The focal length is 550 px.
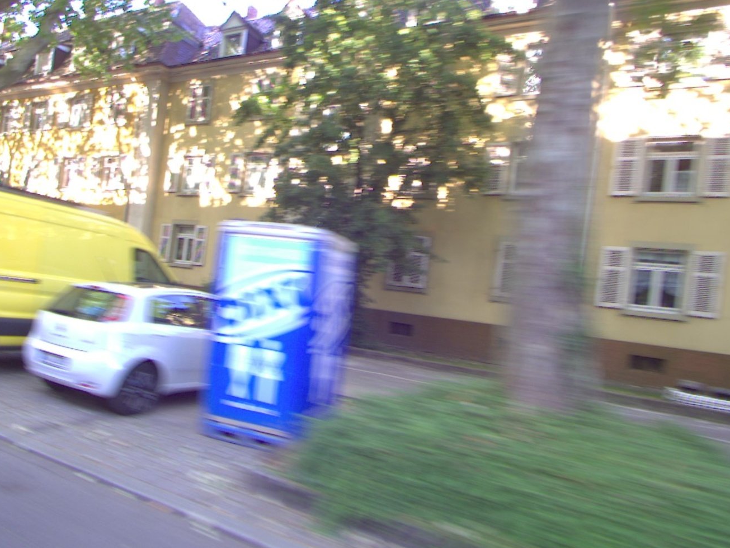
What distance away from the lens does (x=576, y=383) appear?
501cm

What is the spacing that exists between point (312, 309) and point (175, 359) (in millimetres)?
2151

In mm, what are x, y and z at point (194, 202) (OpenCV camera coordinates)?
(-7138, -2887, 22701)

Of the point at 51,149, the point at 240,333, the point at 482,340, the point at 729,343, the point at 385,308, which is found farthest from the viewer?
the point at 51,149

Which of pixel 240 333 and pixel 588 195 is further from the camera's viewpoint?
pixel 240 333

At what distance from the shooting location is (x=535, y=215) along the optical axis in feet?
16.7

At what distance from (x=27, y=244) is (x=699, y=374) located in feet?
49.9

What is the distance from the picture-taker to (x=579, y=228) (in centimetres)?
509

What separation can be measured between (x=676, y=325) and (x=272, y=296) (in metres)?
13.0

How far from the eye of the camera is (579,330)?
499cm

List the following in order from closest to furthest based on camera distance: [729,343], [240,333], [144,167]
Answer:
[240,333], [729,343], [144,167]

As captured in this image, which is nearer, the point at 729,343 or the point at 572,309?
the point at 572,309

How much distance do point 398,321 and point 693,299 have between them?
26.2 ft

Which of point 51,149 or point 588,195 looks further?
point 51,149

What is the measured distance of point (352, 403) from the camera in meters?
8.36

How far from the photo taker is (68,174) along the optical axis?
26.6m

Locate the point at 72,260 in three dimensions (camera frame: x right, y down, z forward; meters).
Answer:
(-4.40, -0.21, 7.93)

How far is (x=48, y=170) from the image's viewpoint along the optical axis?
2662cm

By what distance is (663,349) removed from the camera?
1503cm

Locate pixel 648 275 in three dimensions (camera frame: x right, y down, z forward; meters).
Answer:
(7.61, 0.06, 15.83)

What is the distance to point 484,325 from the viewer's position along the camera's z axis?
17015mm

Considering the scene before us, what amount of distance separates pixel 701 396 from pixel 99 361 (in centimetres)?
1144

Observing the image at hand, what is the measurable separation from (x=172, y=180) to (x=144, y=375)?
18.7 metres
